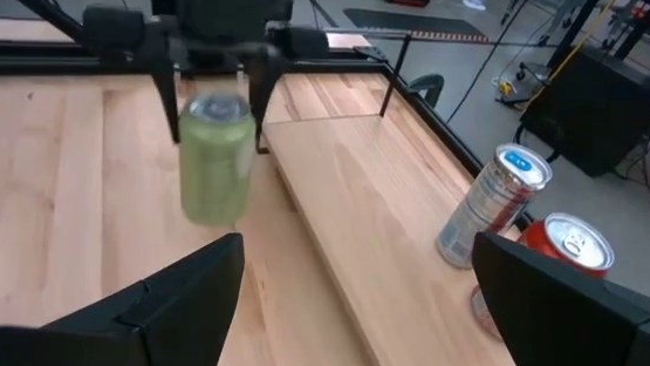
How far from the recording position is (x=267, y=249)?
1.414ft

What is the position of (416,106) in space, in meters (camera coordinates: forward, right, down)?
(0.730, 0.177, -0.148)

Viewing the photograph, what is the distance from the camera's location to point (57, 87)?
0.557 meters

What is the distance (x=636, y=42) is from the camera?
8.229 feet

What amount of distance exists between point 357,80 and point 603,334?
74.7 cm

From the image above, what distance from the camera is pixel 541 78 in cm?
296.3

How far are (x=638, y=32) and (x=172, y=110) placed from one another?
321.3 cm

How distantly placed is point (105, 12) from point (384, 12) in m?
3.790

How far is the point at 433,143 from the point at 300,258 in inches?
13.85

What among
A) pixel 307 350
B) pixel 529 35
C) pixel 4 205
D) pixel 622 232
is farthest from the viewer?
pixel 529 35

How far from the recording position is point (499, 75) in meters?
3.128

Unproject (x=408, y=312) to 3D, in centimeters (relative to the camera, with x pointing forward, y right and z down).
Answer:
(35.8, 7.9, 12.2)

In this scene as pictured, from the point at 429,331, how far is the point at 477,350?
46 millimetres

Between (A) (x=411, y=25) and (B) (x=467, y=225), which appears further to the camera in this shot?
(A) (x=411, y=25)

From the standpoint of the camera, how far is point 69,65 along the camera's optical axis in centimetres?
57.9

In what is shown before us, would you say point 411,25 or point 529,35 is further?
point 529,35

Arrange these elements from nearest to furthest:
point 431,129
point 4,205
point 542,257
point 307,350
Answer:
point 542,257 → point 307,350 → point 4,205 → point 431,129

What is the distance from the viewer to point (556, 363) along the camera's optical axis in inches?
2.91

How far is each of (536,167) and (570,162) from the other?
2.414m

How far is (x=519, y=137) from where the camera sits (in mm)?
2349

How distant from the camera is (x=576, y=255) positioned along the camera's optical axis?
0.933 feet

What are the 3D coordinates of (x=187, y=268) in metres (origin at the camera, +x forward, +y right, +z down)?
(0.081, -0.029, 0.018)

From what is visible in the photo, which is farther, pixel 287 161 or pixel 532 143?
pixel 532 143
